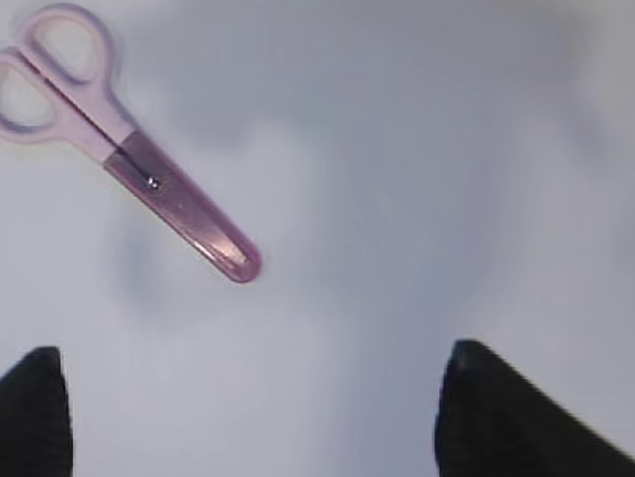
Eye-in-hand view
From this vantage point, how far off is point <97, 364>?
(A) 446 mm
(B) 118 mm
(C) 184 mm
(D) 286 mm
(D) 286 mm

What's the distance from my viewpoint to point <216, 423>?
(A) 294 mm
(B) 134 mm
(A) 294 mm

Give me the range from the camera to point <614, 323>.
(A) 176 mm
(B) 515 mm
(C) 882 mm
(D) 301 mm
(D) 301 mm

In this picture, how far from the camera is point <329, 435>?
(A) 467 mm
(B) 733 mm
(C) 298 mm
(C) 298 mm

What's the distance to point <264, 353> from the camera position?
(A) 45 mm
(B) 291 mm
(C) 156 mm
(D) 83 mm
(B) 291 mm

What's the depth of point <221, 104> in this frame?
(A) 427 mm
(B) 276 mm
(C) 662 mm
(B) 276 mm

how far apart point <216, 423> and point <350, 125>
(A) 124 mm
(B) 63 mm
(A) 124 mm

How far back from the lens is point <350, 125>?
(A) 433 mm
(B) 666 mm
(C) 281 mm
(C) 281 mm

